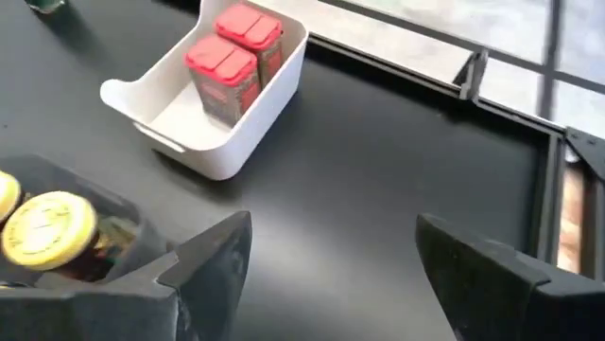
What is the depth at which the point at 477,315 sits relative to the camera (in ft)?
0.245

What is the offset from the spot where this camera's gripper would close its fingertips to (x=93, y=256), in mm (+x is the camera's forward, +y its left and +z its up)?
(108, 163, -41)

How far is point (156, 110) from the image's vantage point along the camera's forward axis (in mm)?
361

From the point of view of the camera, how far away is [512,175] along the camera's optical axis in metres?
0.368

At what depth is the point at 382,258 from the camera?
31.6 centimetres

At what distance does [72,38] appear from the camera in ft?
1.407

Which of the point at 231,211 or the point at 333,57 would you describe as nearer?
the point at 231,211

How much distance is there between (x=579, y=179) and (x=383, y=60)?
0.277 m

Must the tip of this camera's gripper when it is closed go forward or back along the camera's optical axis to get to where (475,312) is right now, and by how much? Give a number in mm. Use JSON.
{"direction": "back", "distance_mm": 34}

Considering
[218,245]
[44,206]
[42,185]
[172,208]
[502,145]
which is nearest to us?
[218,245]

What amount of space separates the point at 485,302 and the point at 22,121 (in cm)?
48.3

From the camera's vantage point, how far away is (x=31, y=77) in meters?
0.393

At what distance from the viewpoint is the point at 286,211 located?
333 mm

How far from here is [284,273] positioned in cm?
30.4

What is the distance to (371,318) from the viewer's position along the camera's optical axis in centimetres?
28.9

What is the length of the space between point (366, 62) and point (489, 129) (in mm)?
182

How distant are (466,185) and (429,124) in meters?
0.091

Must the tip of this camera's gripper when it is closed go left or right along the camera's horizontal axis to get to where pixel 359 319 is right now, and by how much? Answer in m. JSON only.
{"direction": "right", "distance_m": 0.041}

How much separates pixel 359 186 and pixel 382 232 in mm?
58

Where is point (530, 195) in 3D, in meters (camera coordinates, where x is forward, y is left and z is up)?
(0.357, -0.266, -0.027)

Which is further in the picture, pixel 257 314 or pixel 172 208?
pixel 172 208

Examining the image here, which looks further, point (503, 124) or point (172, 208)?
point (503, 124)

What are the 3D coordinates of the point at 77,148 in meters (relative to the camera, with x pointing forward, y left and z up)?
(0.348, 0.261, 0.028)

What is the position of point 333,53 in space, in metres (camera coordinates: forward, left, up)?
(0.429, -0.039, 0.167)

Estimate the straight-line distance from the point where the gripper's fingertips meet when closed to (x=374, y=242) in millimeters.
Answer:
230

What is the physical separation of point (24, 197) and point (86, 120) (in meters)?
0.179

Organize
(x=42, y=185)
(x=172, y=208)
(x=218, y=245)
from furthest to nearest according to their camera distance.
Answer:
(x=172, y=208) > (x=42, y=185) > (x=218, y=245)
